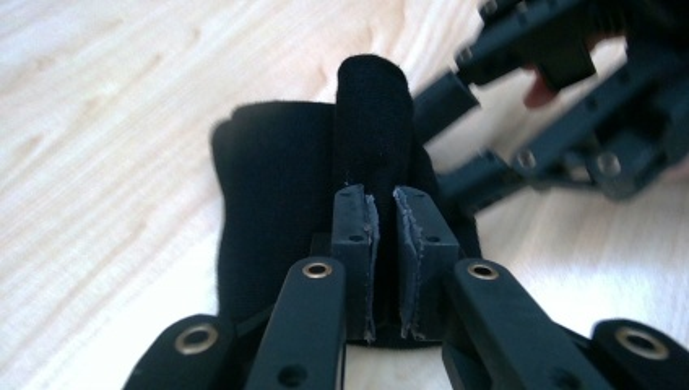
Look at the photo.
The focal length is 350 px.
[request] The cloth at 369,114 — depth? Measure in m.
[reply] The camera is 0.097 m from the cloth at 369,114.
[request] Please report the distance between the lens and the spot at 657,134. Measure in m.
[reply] 0.093 m or so.
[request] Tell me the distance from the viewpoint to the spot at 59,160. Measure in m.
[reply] The spot at 59,160 sits about 0.184 m away.
